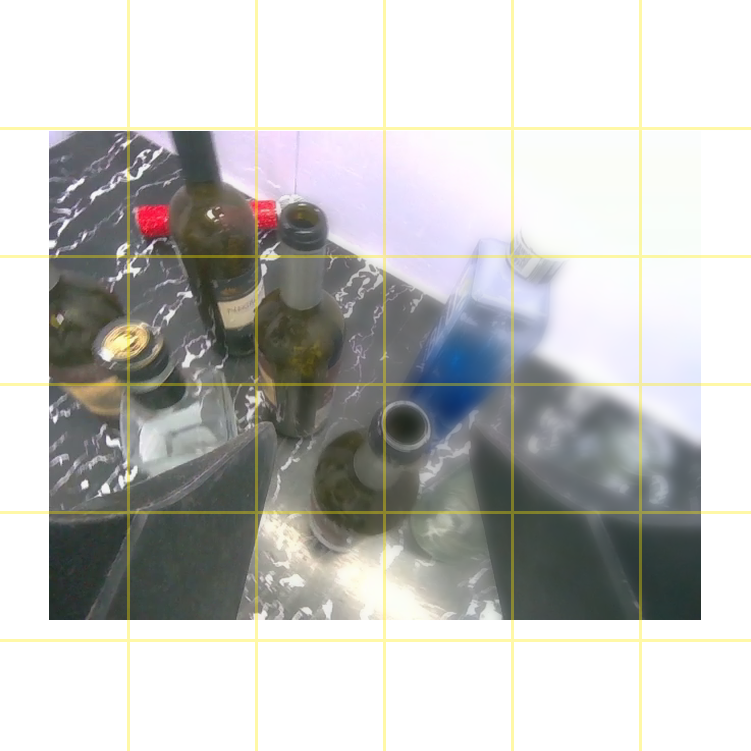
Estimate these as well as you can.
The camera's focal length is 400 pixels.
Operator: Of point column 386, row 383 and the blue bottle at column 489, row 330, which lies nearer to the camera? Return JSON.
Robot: {"estimate": "blue bottle at column 489, row 330"}
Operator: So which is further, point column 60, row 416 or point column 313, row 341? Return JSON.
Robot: {"estimate": "point column 60, row 416"}
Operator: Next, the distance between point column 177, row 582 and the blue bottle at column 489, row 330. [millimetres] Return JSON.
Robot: {"estimate_mm": 232}
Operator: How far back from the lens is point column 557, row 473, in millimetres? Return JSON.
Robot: {"estimate_mm": 95}
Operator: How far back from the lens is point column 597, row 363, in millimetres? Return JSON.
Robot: {"estimate_mm": 556}
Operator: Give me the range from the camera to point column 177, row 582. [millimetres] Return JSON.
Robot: {"estimate_mm": 77}
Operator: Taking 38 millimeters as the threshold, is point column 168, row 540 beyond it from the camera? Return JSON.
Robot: {"estimate": true}
